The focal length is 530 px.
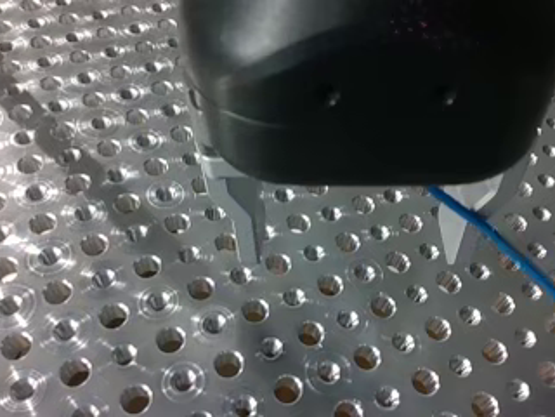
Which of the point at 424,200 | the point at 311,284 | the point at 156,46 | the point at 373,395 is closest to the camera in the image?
the point at 373,395

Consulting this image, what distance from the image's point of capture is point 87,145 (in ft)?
0.704

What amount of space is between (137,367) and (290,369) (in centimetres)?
4.7

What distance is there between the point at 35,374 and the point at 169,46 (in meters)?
0.158

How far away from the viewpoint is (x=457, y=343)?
0.176 m

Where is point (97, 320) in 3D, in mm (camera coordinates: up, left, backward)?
(-36, 57, -172)

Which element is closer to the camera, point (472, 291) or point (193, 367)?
point (193, 367)

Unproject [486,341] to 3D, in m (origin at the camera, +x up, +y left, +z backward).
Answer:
(-0.046, -0.073, -0.178)

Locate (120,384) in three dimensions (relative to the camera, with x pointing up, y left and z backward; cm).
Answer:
(-5.3, 4.7, -16.0)

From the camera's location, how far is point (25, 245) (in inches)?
7.31

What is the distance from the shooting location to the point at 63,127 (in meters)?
0.220

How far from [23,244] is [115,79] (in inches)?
3.46

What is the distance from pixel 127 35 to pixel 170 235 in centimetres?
11.5

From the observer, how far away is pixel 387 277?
0.622 ft

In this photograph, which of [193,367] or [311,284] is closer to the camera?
[193,367]

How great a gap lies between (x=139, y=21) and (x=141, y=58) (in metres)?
0.028

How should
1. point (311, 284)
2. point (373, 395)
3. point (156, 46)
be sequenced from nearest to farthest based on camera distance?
point (373, 395)
point (311, 284)
point (156, 46)

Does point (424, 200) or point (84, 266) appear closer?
point (84, 266)

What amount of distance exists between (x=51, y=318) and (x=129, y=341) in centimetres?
2.6

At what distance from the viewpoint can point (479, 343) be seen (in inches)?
6.97

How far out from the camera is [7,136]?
8.41 inches

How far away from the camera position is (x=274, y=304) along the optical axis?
17.9 centimetres

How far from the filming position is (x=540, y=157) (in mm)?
234
